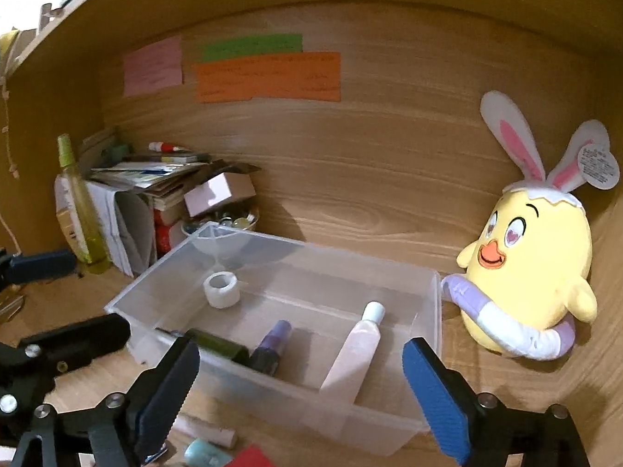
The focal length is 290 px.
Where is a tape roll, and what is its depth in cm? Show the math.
Pixel: (220, 286)
Endpoints: (204, 293), (238, 286)
Apparent size = sqrt((238 - 204)^2 + (293 - 286)^2) = 35 px
Real size: about 3.8 cm
Distance from the camera = focal length * real size / apparent size = 290 * 3.8 / 35 = 31.5 cm
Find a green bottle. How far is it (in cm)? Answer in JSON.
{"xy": [87, 232], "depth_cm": 33.2}
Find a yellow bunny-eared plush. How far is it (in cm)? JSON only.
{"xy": [530, 257], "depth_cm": 18.2}
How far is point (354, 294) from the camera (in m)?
0.29
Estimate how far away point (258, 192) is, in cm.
40.2
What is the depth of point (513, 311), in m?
0.19
